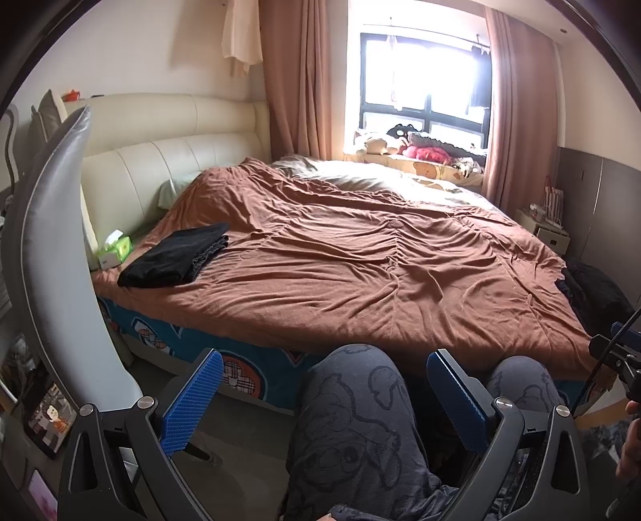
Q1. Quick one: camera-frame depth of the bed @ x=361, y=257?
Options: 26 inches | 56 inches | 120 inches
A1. 26 inches

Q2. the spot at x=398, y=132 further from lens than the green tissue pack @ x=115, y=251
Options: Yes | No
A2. Yes

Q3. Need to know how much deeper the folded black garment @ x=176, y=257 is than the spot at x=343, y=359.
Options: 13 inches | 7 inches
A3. 7 inches

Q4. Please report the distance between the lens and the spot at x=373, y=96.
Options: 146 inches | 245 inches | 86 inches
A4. 86 inches

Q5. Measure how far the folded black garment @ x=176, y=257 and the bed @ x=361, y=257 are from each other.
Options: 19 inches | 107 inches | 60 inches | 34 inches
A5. 19 inches

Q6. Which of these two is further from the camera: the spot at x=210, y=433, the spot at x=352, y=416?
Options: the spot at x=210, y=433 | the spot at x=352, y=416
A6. the spot at x=210, y=433

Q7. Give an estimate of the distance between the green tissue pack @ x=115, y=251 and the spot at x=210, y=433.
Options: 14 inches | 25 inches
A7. 25 inches

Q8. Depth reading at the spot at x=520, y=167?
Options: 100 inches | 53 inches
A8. 53 inches

